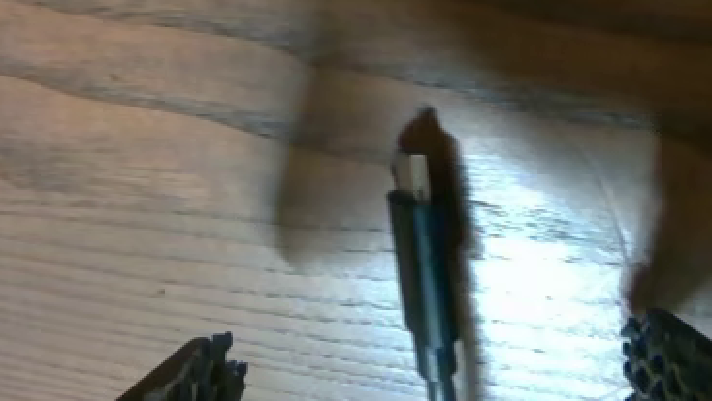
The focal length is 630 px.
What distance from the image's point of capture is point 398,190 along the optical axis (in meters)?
0.097

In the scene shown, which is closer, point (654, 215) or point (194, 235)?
point (654, 215)

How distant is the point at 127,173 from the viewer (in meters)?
0.116

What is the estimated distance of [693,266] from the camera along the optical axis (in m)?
0.092

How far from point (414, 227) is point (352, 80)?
24 mm

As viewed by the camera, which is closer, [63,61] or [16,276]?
[63,61]

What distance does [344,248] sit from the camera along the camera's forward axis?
0.109m

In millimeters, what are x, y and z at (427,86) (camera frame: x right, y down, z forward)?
(11, -17, 91)

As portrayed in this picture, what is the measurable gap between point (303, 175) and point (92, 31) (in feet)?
0.135

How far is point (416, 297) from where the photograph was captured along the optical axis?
99 mm

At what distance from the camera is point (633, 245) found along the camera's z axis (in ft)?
0.306

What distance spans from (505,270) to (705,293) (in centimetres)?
3.1

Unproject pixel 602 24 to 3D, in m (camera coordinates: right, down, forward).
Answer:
(0.033, -0.023, 0.079)

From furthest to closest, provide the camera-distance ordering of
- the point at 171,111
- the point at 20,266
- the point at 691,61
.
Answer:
the point at 20,266 → the point at 171,111 → the point at 691,61

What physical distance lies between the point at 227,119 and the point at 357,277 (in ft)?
0.115

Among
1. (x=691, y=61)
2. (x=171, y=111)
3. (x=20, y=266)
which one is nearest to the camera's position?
(x=691, y=61)

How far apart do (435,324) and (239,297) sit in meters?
0.041

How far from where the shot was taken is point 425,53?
3.48 inches

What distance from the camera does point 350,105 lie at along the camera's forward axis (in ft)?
0.315

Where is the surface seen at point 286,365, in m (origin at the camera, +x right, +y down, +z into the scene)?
(-0.013, 0.032, 0.128)

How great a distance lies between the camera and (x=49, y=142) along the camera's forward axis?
0.386ft

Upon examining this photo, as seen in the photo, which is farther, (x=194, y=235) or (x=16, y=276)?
(x=16, y=276)
